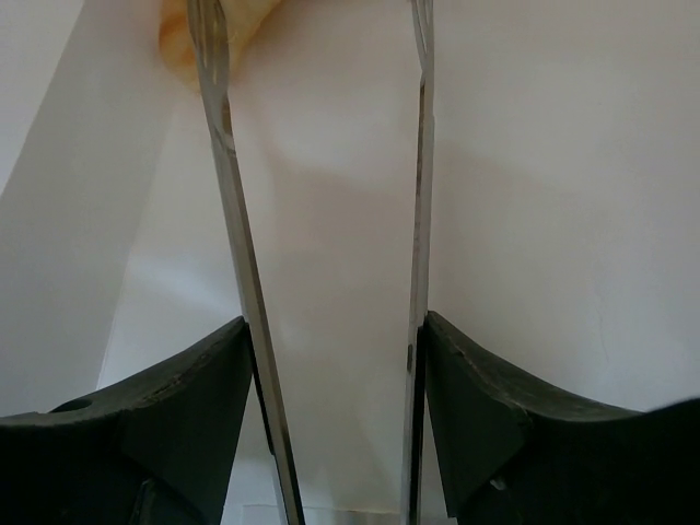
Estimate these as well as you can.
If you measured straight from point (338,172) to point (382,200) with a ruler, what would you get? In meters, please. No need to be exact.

It comes to 0.03 meters.

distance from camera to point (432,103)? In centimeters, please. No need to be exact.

Roughly 19 centimeters from the viewpoint.

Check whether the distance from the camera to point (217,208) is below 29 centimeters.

Yep

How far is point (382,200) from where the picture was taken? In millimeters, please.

It's roughly 197 millimeters from the lens.

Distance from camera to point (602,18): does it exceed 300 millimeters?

Nope

